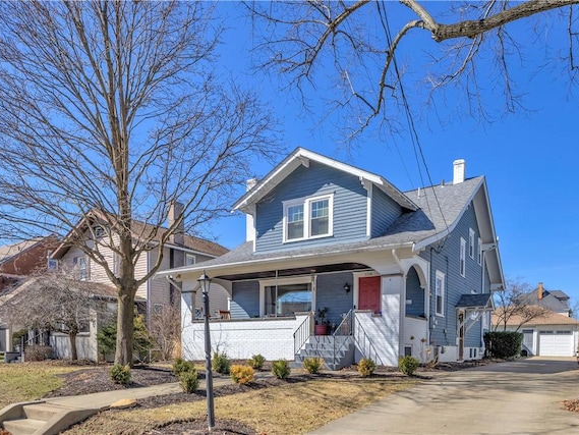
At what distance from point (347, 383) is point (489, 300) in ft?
34.5

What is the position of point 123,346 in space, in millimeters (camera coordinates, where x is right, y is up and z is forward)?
(-4212, -3283, 11771)

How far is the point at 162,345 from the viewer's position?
18607 millimetres

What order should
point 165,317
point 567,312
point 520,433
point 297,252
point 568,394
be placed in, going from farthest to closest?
1. point 567,312
2. point 165,317
3. point 297,252
4. point 568,394
5. point 520,433

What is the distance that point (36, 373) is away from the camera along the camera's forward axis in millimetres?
12760

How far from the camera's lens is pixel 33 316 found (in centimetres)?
1725

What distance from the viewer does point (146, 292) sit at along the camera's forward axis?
83.8 feet

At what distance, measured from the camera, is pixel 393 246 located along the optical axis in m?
12.9

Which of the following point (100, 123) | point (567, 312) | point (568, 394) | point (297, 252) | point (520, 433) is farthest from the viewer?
point (567, 312)

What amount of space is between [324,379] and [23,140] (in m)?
8.93

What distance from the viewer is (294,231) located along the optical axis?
55.3 feet

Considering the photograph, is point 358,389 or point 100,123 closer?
point 358,389

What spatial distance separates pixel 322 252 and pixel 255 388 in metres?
5.74

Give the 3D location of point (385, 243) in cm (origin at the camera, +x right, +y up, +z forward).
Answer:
(276, -76, 1343)

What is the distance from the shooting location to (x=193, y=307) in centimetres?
1807

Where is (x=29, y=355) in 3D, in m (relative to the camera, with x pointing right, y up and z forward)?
(-10.83, -5.71, 19.24)

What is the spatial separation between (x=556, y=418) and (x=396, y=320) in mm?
6255

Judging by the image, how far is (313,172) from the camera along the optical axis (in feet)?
54.7

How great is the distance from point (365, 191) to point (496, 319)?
33743mm

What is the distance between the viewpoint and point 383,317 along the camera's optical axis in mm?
13465

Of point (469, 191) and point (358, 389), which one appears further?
point (469, 191)

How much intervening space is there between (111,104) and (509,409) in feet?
36.0

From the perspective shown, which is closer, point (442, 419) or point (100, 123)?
point (442, 419)
